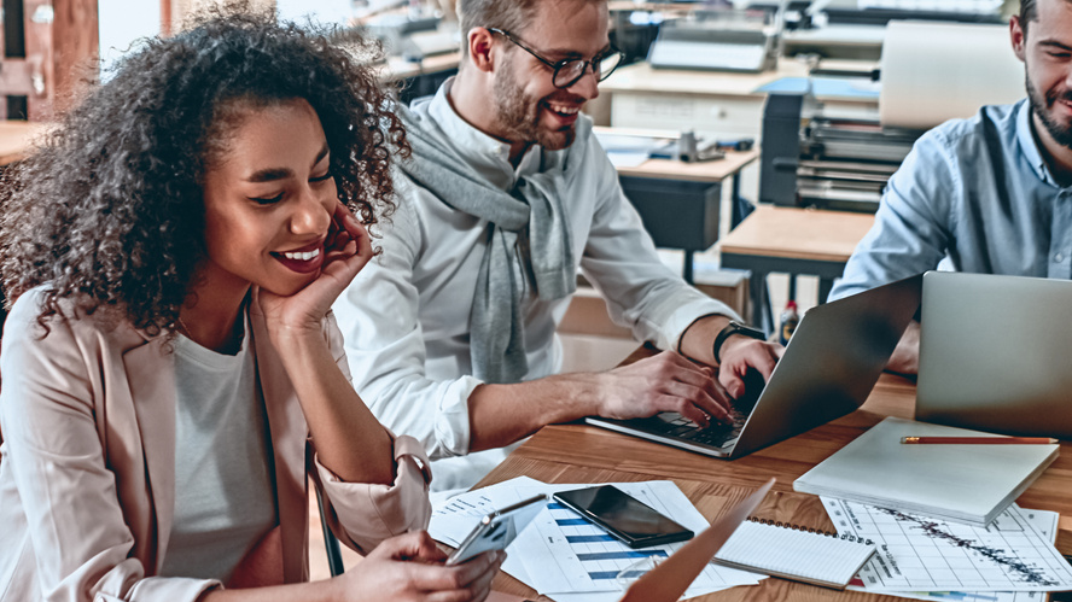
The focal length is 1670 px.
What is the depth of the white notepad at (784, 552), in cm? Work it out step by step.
Edges: (728, 540), (859, 568)
Real span ≈ 14.7 cm
Apparent span = √((859 − 728)² + (568 − 540)²) = 134 px
Distance = focal length × real span ÷ apparent span = 1670 × 14.7 ÷ 134 = 183.2 cm
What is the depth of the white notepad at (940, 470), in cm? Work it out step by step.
Edges: (794, 486), (1056, 445)
Real span ≈ 32.3 cm
Apparent span = √((1056 − 794)² + (486 − 445)²) = 265 px
Distance = focal length × real span ÷ apparent span = 1670 × 32.3 ÷ 265 = 203.6 cm
